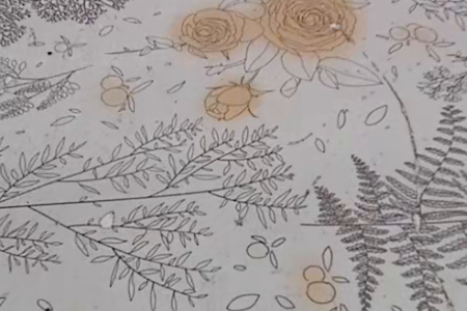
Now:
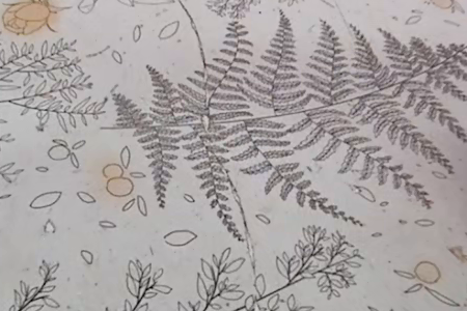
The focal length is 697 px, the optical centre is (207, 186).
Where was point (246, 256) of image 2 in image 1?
out of view
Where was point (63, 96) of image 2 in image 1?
[263, 188]
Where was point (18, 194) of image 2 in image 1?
[215, 294]
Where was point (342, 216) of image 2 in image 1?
out of view
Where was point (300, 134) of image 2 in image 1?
out of view
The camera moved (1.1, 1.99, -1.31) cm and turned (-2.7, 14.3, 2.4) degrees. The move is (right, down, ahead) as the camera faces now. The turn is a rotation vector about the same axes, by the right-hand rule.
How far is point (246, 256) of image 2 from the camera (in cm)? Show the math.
Same point in image 1: out of view, so can't triangulate
Depth ≈ 22.6 cm
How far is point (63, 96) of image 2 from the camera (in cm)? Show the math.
Same point in image 1: (263, 188)
Lens distortion: small, but non-square pixels can throw off triangulation
Depth ≈ 25.3 cm
